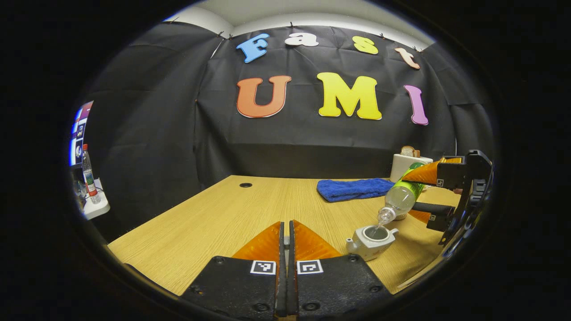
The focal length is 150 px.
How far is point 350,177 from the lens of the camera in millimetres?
637

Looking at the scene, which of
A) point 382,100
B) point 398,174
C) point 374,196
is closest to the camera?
point 374,196

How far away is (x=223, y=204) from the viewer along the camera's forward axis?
369 millimetres

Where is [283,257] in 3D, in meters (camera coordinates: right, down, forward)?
(-0.002, 0.074, 0.080)

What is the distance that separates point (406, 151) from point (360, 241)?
567mm

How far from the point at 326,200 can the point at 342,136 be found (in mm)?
359

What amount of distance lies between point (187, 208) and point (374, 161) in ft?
2.572

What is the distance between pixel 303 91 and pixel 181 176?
2.593ft

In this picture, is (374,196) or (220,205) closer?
(220,205)

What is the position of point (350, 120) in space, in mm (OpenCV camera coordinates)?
(303, -236, 592)

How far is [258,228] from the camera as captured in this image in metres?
0.265

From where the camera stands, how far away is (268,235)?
114mm

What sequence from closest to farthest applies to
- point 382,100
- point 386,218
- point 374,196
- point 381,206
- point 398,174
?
point 386,218 → point 381,206 → point 374,196 → point 398,174 → point 382,100

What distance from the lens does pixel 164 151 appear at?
490 mm

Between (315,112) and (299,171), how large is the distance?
329 millimetres

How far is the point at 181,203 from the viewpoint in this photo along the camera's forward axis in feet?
1.074

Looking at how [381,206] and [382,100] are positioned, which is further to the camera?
[382,100]

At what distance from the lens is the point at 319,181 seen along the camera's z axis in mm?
542

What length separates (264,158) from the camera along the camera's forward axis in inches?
26.34

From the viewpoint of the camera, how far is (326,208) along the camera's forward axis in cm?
36.4

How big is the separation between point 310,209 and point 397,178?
1.495ft

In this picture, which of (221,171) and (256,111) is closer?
(256,111)

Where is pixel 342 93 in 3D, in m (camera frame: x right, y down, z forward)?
(0.276, -0.391, 0.578)
